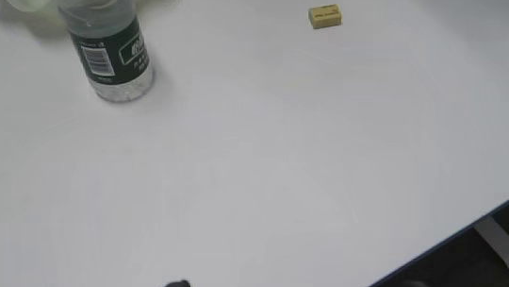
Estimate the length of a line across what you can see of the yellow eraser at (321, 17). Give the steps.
Real span ≈ 3.3 cm
Edges: (310, 19), (340, 14)
Span in the image = √((340 - 310)² + (19 - 14)²) = 30 px
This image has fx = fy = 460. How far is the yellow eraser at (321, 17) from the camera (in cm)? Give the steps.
Distance from the camera = focal length × real span / span in the image = 460 × 3.3 / 30 = 50.6 cm
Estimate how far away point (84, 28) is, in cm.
36.5
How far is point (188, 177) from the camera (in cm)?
39.1
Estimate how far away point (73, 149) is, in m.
0.403
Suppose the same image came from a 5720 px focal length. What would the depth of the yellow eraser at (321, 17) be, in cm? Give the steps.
Distance from the camera = focal length × real span / span in the image = 5720 × 3.3 / 30 = 629.2 cm
